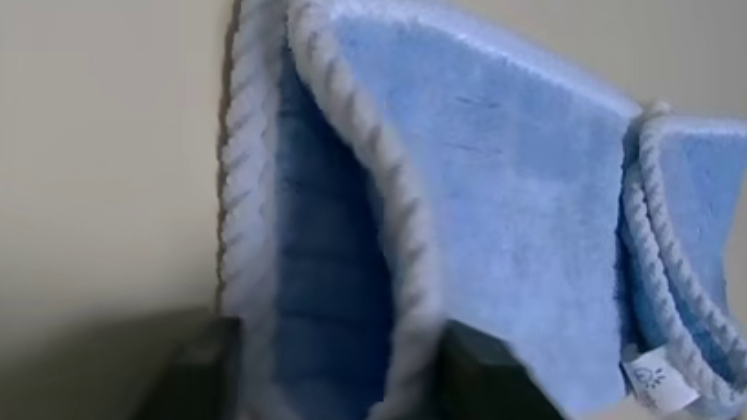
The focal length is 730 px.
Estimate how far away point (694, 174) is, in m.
0.295
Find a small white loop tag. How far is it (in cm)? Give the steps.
Location: (654, 382)
Endpoints: (636, 356), (679, 410)
Span in pixels = sqrt((679 - 636)^2 + (410 - 356)^2) = 69 px
Real span ≈ 2.4 cm
Depth = focal length * real span / span in pixels = 730 * 2.4 / 69 = 25.4 cm
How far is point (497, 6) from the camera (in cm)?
21.7
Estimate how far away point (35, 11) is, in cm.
11.3
